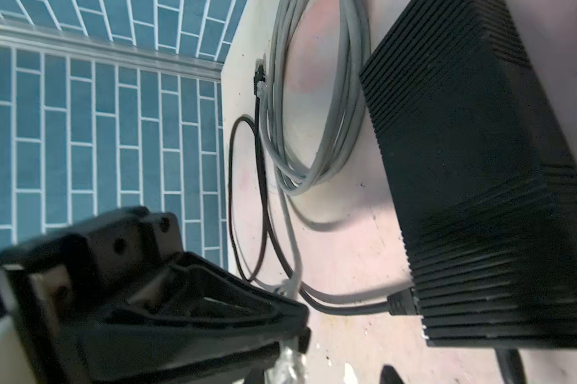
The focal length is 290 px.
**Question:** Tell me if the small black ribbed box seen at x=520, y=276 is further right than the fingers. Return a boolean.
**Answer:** true

